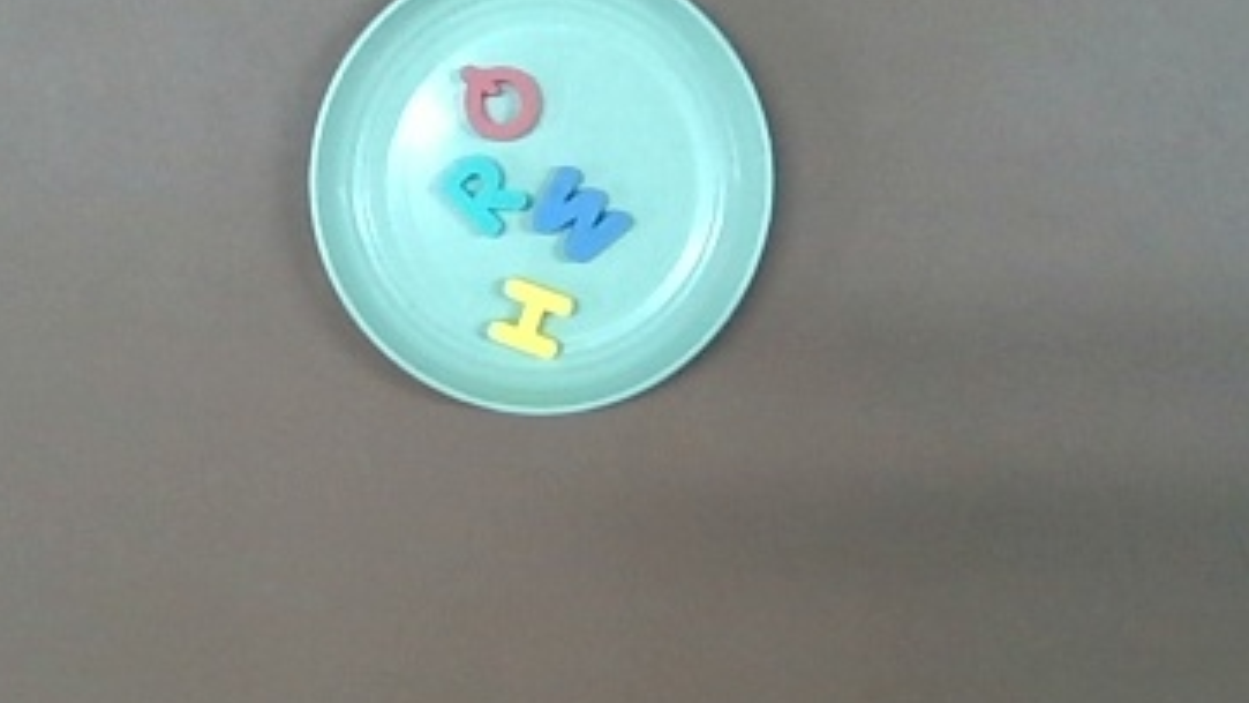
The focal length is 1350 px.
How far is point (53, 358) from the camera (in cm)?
60.9
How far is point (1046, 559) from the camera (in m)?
0.62
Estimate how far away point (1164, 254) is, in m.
0.61
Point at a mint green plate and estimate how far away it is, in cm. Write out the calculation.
Pixel: (652, 112)
Edges: (379, 345), (705, 19)
Size in pixels = sqrt((705 - 379)^2 + (345 - 19)^2) = 461 px
Physical size ≈ 19.8 cm
Distance from the camera = focal length * physical size / size in pixels = 1350 * 19.8 / 461 = 58.0 cm
